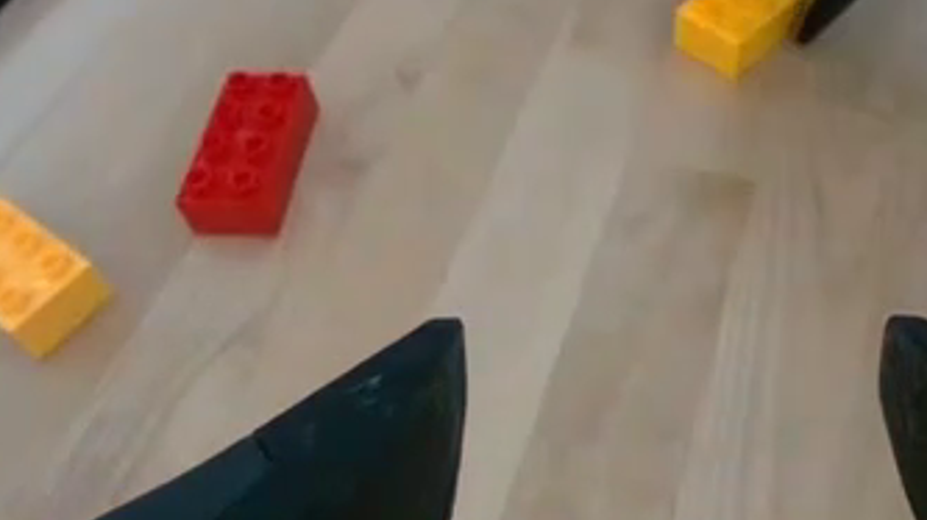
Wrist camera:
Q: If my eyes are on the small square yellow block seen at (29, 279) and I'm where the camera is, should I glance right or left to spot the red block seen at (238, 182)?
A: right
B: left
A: A: right
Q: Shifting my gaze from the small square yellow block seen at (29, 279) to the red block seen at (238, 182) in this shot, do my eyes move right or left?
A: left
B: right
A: B: right
